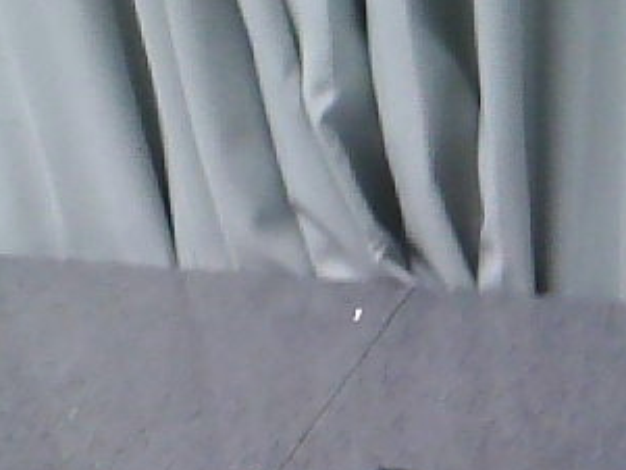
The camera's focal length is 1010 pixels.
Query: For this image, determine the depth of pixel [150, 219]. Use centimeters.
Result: 80.3
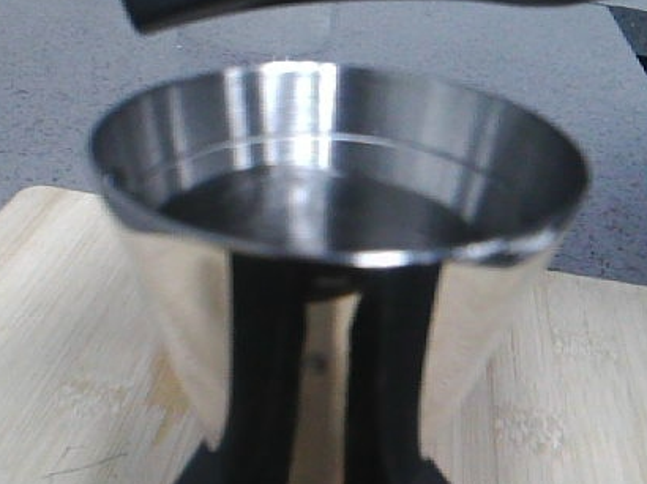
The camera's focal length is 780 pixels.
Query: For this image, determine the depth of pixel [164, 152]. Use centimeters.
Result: 7.8
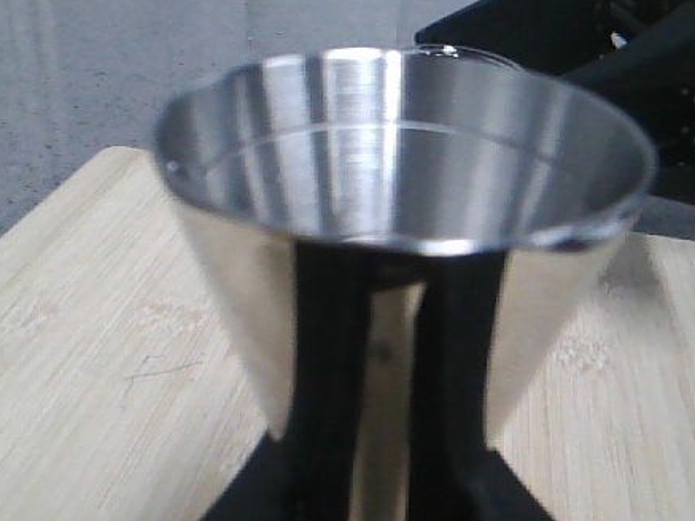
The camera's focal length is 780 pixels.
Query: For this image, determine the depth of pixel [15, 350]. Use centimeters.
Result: 21.4
